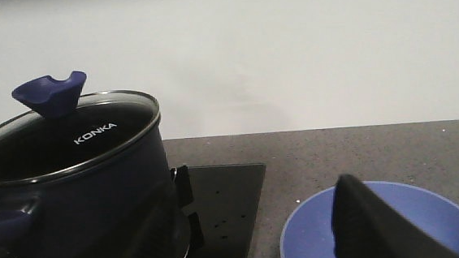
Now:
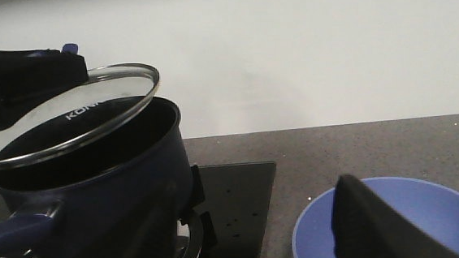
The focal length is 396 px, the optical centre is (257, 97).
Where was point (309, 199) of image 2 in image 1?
[298, 201]
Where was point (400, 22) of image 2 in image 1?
[391, 28]
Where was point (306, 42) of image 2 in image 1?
[298, 45]
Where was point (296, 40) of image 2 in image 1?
[288, 43]
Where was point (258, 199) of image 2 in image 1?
[247, 200]
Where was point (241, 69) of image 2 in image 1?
[233, 70]
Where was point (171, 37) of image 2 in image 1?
[163, 36]
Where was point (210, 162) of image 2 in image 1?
[199, 163]
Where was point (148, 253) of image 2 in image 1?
on the gripper
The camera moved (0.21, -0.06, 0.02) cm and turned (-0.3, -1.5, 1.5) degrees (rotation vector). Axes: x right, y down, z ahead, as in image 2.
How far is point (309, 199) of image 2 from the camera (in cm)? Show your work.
In image 1: (298, 201)
Lens distortion: small
Corrected for the turn = (298, 201) rotated by (0.3, 1.5, -1.5) degrees = (311, 198)
Disparity in x = 311 − 309 = 2 px, too small to triangulate
Estimated depth ≈ 46.3 cm
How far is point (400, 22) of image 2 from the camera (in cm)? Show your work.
In image 1: (391, 28)
Lens distortion: small
Corrected for the turn = (391, 28) rotated by (0.3, 1.5, -1.5) degrees = (401, 22)
Disparity in x = 401 − 400 = 1 px, too small to triangulate
Estimated depth ≈ 53.5 cm
